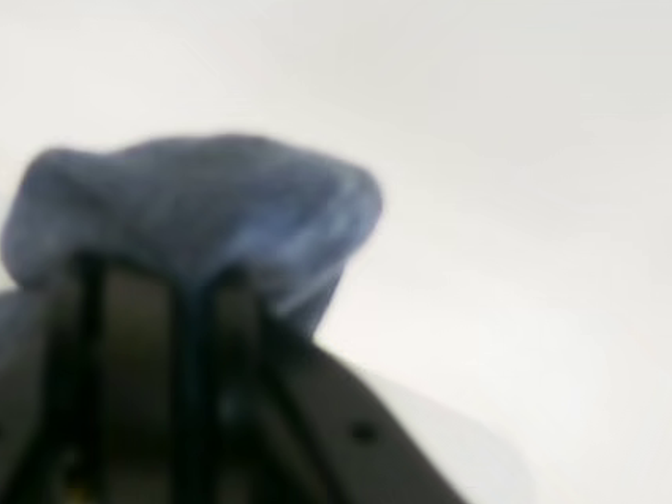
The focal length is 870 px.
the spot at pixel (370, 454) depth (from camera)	82 mm
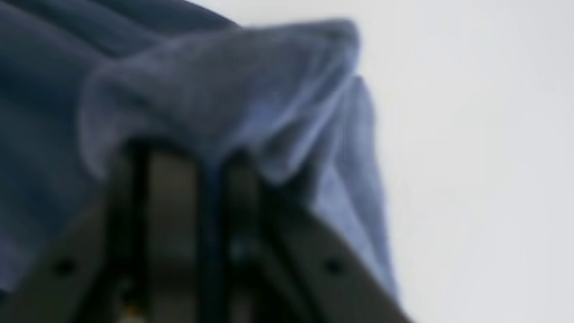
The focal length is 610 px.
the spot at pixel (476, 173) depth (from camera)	358 mm
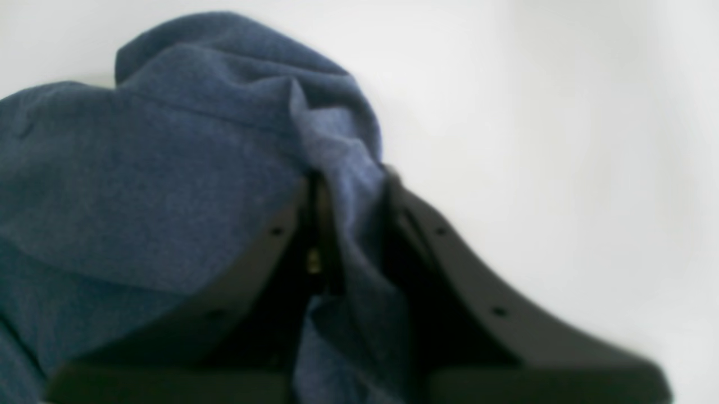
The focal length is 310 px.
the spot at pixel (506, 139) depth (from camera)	150 mm
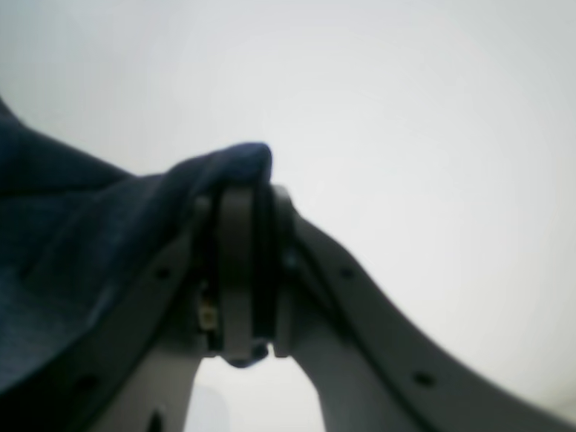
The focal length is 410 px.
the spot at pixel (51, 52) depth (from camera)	437 mm
